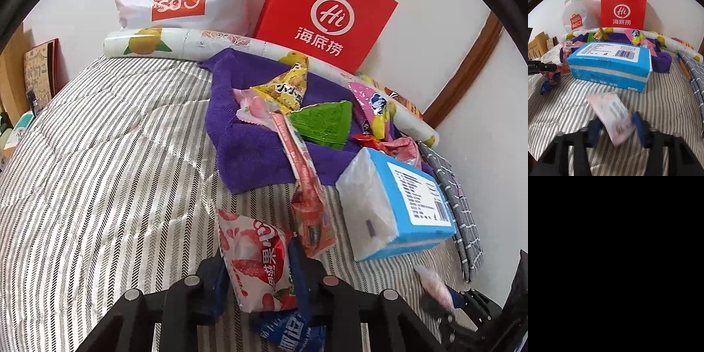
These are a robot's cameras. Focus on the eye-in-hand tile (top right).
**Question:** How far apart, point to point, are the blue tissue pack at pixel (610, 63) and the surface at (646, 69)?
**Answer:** About 5.5 cm

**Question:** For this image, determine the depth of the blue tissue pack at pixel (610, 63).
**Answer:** About 12.5 cm

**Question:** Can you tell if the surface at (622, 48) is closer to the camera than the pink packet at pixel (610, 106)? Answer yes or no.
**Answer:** No

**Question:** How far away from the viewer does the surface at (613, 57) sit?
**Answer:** About 12.7 cm

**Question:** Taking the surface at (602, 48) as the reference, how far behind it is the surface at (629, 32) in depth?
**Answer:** About 11.8 cm

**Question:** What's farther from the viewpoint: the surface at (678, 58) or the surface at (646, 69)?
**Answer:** The surface at (678, 58)

